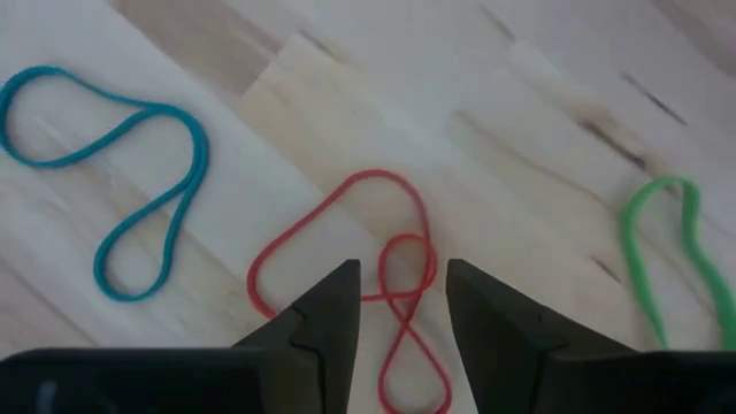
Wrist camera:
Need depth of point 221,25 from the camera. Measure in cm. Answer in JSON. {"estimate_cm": 13.6}
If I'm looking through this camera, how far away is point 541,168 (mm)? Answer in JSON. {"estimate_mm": 132}
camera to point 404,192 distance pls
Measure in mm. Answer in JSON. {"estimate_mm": 133}
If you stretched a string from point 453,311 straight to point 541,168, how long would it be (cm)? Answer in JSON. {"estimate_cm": 6.5}
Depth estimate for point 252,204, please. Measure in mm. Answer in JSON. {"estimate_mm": 135}
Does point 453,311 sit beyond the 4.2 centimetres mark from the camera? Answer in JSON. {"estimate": true}
